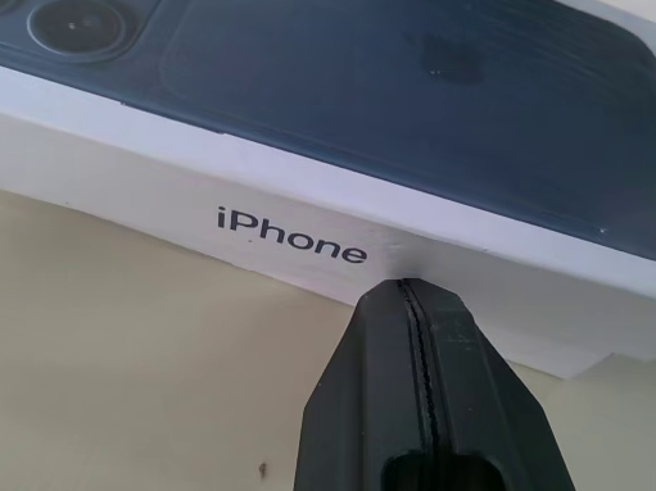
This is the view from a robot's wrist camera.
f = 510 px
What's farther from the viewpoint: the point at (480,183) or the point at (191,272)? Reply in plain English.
Of the point at (480,183) and the point at (191,272), the one sitting further away is the point at (191,272).
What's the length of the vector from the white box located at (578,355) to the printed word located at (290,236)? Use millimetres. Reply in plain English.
The straight-line distance between the white box located at (578,355) and the printed word located at (290,236) is 71 millimetres.
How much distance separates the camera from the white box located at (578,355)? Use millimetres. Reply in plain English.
From the lens, the white box located at (578,355) is about 112 millimetres away.
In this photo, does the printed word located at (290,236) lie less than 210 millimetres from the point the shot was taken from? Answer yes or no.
Yes
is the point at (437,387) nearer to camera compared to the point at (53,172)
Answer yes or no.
Yes
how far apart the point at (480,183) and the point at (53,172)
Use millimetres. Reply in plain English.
As the crow flies, the point at (480,183) to the point at (53,172) is 79 millimetres.
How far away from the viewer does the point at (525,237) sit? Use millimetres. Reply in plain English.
From where the picture was taken, the point at (525,237) is about 88 millimetres away.
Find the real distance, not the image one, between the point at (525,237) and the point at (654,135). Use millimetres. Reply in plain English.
The Euclidean distance from the point at (525,237) to the point at (654,135) measures 54 millimetres.
